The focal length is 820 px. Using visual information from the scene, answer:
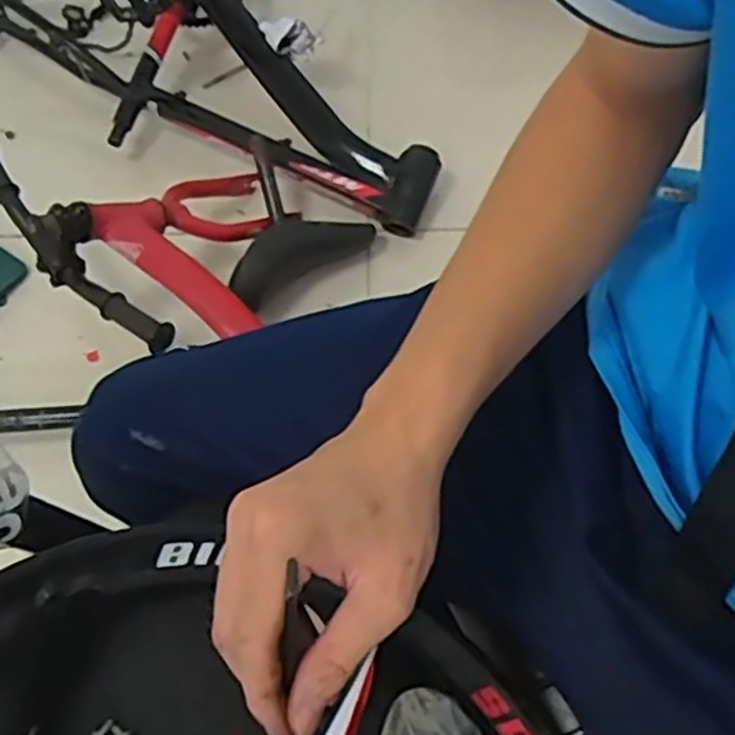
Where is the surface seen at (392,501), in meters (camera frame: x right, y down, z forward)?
(0.010, 0.054, 0.343)

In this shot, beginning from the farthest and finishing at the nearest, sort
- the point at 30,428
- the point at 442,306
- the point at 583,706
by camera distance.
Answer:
the point at 30,428 > the point at 583,706 > the point at 442,306

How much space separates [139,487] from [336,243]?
613 mm

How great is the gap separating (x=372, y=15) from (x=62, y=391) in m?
0.861

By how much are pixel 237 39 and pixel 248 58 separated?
0.118 feet

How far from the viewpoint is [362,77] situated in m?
1.295

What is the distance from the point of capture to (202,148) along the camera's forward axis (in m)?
1.348

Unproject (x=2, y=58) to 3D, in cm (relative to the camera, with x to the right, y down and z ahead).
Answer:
(-63.0, -53.4, 134.4)

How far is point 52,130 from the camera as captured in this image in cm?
141.2

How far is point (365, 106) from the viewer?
1.259 metres

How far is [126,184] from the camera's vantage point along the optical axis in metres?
1.268

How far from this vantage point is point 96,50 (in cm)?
129.8

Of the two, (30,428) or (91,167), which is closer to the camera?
(30,428)

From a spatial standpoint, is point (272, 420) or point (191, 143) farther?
point (191, 143)

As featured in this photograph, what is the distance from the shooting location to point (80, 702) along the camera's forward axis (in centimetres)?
45.2

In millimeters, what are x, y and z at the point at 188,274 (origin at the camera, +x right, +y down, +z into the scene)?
(-222, -116, 1000)

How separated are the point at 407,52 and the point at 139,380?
1.004m

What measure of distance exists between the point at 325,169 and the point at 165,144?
302mm

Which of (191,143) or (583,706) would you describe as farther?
(191,143)

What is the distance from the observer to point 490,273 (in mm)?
386

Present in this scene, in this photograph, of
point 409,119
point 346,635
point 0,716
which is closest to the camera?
point 346,635

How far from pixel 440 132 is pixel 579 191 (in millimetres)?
909

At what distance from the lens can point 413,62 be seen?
135.2 centimetres
